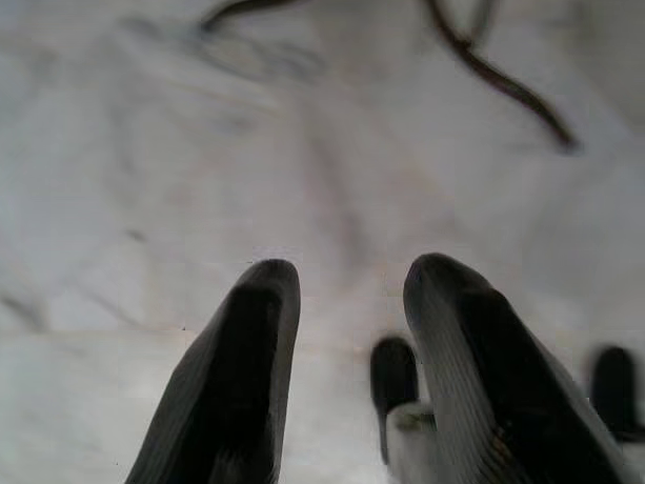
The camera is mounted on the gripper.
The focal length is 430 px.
What is the distance between the camera and the surface at (377, 432)? (in inches) Tell me briefly.
Looks like 25.9 inches.
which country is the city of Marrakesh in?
Marrakesh is in Morocco.
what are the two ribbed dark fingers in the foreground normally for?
They close together to grip and hold objects.
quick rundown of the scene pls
Two dark ribbed gripper fingers point into the view from the bottom, over a pale surface with grey veining. Thin dark curved pieces show at the top edge, and a dark rounded shape that could be a shoe tip sits at the lower right, with another near the right edge. The image is fairly blurry.
From the camera, how far is the surface at (218, 49)? (in inches) Tell me briefly.
I'd say 31.6 inches.
depth of the floor @ (141, 152)
(in inches) Tell me briefly.
It's about 31.5 inches away.
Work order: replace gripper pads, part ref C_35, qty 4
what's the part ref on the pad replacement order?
The part ref is C_35.
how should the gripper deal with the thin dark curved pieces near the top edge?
Approach slowly and close gently around one piece, since it's thin and its full shape runs out of view.
